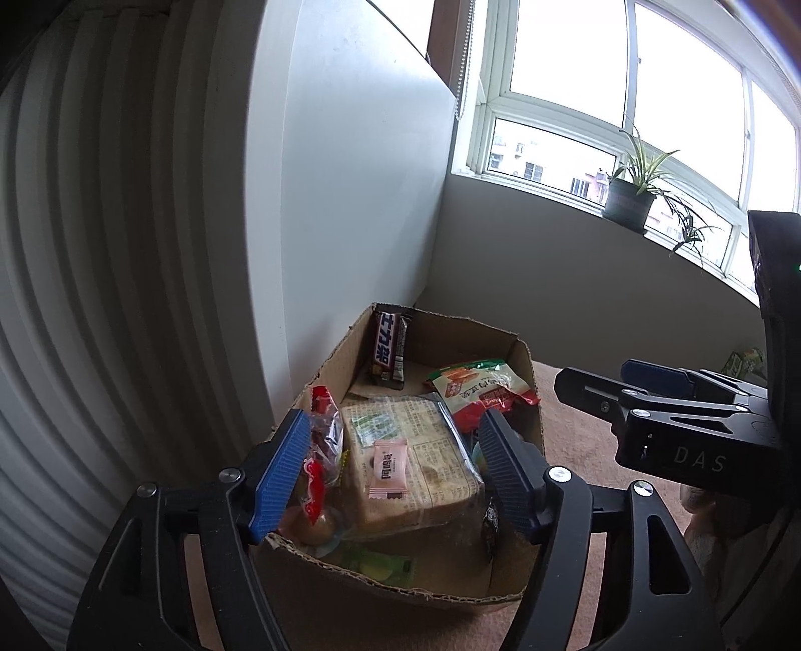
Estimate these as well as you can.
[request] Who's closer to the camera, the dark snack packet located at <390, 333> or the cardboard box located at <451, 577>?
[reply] cardboard box
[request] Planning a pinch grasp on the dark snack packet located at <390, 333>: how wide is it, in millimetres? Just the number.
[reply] 31
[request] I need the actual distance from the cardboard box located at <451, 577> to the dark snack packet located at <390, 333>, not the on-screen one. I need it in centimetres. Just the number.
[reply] 22.8
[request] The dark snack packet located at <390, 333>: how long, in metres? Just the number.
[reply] 0.076
